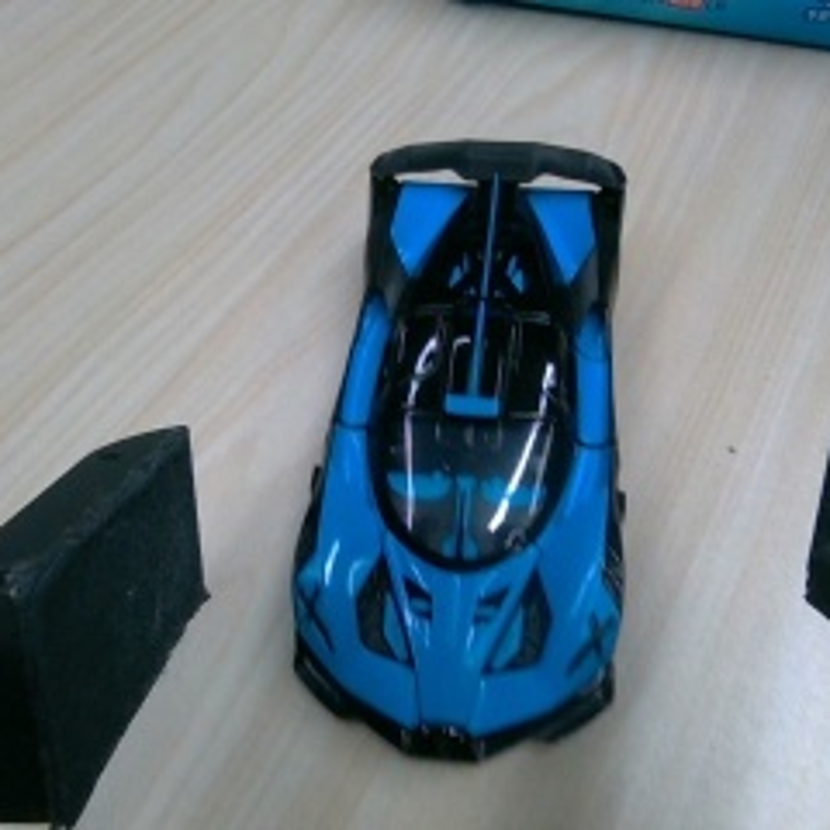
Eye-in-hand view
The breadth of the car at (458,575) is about 6.4 centimetres.
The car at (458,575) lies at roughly 15.1 centimetres from the camera.
